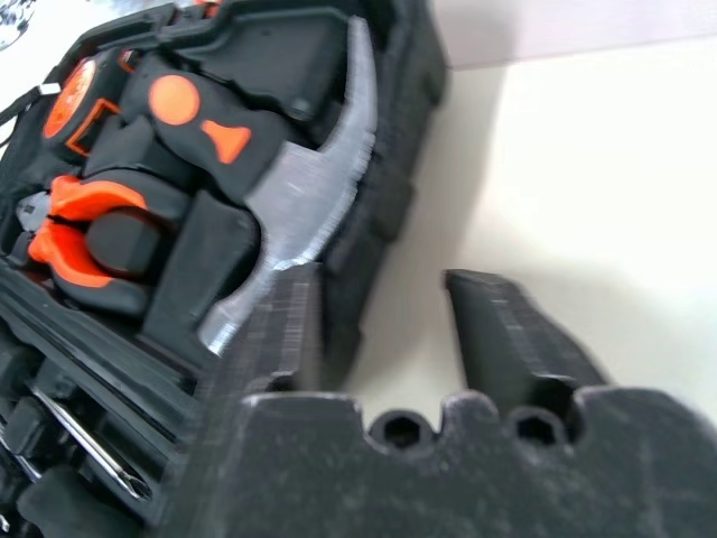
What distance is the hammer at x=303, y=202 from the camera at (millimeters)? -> 127 mm
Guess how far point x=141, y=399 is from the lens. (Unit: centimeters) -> 13.4 cm
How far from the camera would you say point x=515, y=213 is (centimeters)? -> 12.0 cm
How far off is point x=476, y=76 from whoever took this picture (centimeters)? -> 14.1 cm
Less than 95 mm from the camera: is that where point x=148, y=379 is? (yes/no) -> no
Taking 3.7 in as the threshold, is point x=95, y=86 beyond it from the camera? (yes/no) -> yes
